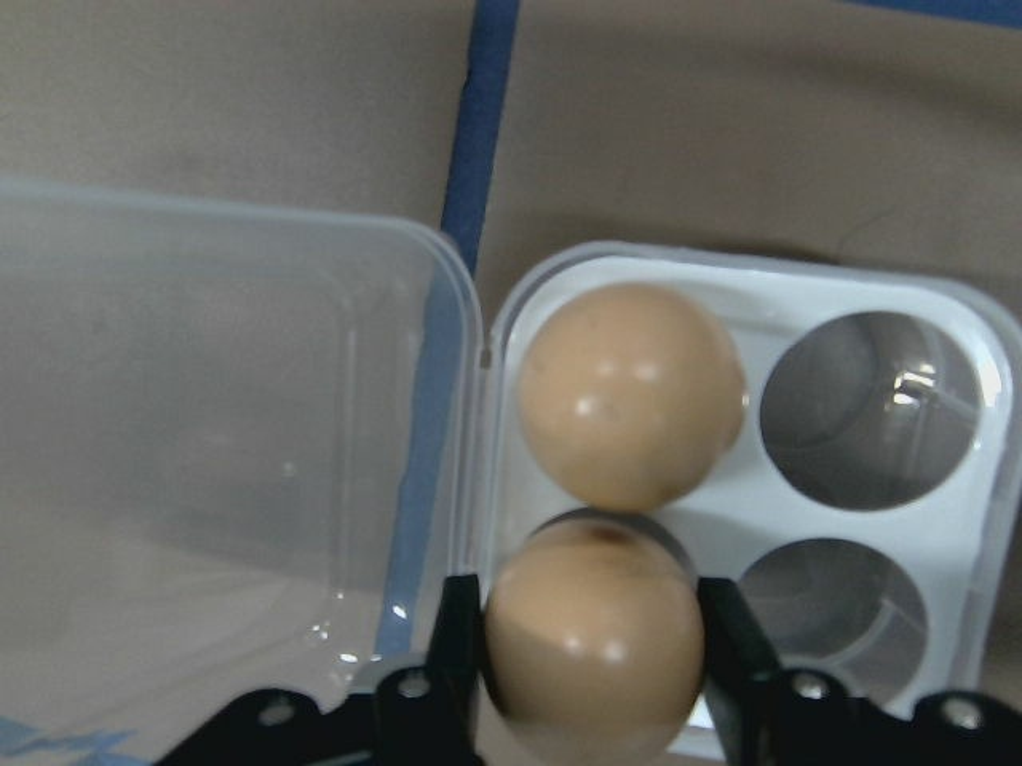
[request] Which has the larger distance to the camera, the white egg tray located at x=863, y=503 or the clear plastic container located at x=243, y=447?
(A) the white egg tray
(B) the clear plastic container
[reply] (B)
